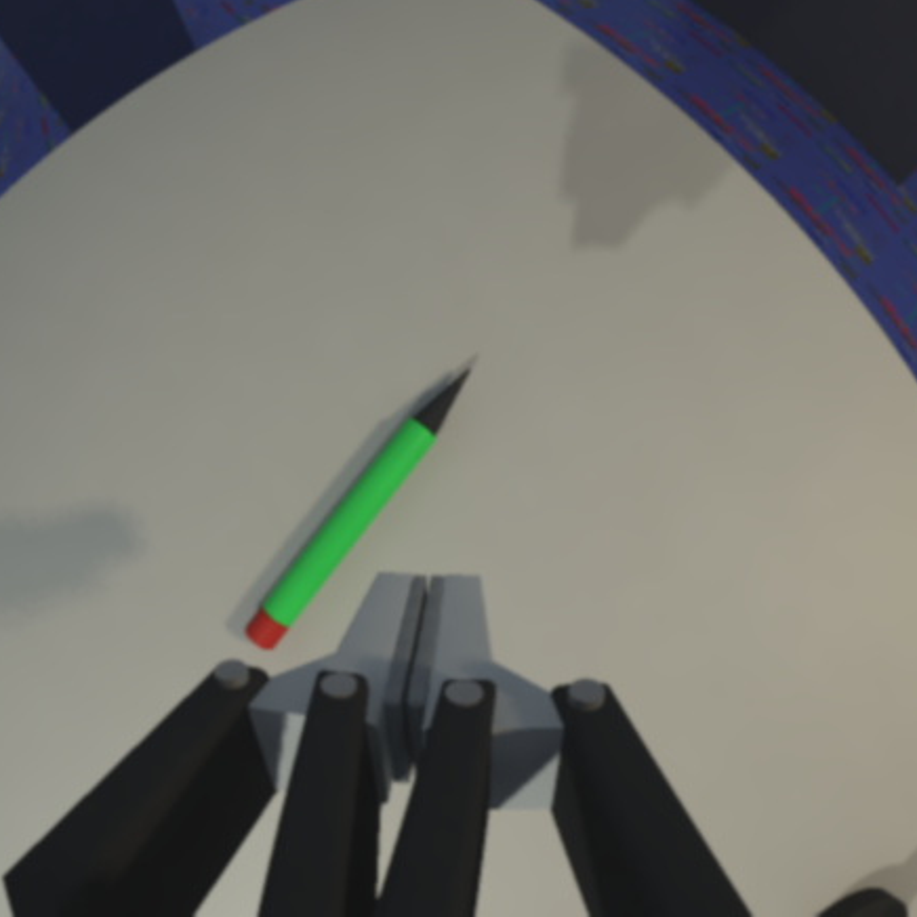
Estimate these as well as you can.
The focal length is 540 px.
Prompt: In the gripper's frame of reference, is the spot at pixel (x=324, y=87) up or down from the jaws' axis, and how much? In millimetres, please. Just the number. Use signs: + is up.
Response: +194

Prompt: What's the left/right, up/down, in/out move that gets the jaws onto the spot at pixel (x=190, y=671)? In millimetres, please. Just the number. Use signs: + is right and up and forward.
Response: [-122, -100, +82]

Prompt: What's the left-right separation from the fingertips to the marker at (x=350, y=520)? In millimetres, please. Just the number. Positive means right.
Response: -43

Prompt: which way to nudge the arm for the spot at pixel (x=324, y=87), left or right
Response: left

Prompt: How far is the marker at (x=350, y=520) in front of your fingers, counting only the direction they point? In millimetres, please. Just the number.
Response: 105

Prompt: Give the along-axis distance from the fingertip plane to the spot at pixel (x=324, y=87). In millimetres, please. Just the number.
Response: 235

